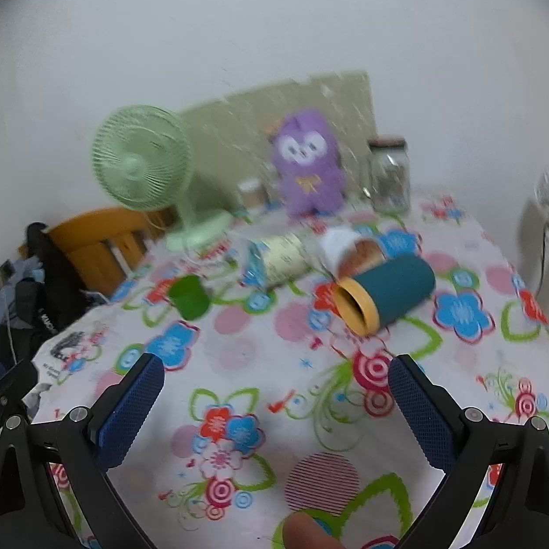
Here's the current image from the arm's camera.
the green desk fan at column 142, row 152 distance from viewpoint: 39.1cm
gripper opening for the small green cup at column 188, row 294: 4.8cm
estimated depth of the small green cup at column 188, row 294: 34.3cm
